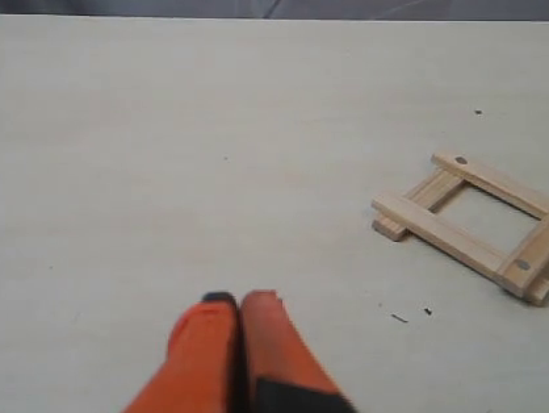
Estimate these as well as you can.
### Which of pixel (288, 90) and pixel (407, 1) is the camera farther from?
pixel (407, 1)

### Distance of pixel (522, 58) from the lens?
641 mm

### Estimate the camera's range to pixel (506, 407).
327 mm

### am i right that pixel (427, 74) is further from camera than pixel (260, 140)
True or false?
true

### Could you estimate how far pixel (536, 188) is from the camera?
470 mm

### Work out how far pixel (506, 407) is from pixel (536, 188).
194 mm

